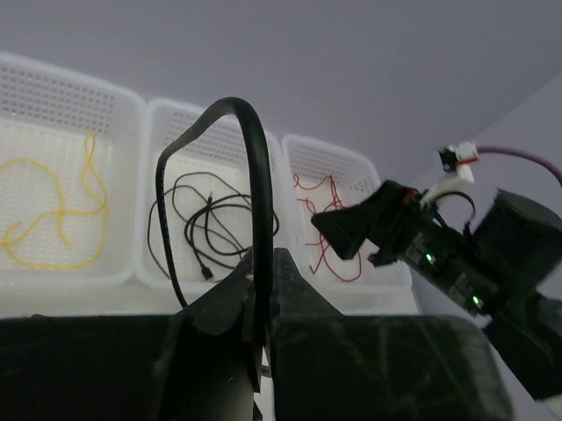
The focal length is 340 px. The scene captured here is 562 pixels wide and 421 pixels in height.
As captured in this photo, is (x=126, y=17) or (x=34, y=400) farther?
(x=126, y=17)

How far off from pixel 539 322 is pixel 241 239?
48.1cm

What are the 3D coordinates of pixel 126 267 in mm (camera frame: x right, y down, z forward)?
(-199, 66, 435)

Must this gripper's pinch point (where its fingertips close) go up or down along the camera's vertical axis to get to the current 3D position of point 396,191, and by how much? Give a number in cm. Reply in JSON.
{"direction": "up", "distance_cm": 4.0}

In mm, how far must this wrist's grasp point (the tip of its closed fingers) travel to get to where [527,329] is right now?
270

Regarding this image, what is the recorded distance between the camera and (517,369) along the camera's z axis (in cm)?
29.6

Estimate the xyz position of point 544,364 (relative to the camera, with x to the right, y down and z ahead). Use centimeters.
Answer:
(21.6, 12.3, 28.1)

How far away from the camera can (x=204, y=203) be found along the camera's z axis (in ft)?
2.159

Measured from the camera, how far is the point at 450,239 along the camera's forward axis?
351 mm

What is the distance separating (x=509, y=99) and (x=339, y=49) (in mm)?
418

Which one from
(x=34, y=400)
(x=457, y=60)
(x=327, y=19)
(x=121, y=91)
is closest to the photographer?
(x=34, y=400)

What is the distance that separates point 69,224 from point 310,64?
47.0cm

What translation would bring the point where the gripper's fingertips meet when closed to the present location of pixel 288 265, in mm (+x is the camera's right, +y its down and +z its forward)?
(8, 1, -33)

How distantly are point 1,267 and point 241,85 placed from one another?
17.88 inches

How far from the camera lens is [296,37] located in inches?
21.55

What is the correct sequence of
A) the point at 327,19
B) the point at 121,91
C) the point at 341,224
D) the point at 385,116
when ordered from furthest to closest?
the point at 385,116 > the point at 121,91 > the point at 327,19 > the point at 341,224

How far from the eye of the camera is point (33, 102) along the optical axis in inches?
21.41

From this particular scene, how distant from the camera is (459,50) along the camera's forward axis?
60.7 centimetres

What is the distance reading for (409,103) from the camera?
0.708m

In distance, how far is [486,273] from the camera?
1.071ft

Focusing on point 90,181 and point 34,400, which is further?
point 90,181

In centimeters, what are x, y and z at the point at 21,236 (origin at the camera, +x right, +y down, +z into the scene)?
(-36.9, 2.9, 47.9)

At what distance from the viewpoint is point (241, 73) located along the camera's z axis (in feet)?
1.943

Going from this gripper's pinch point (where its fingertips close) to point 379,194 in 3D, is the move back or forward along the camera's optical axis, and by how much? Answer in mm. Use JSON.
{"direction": "forward", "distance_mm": 209}

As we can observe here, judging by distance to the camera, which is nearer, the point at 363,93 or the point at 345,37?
the point at 345,37

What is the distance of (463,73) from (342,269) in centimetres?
46.0

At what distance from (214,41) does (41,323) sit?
0.580 m
